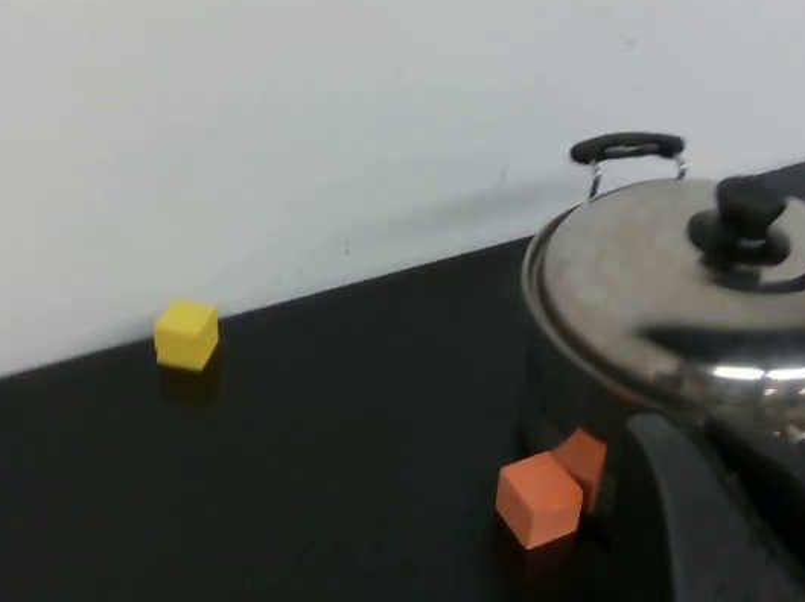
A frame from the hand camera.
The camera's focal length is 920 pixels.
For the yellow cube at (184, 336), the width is 5.0 cm.
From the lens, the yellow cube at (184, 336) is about 66.7 cm away.
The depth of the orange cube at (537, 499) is 54.0 cm.
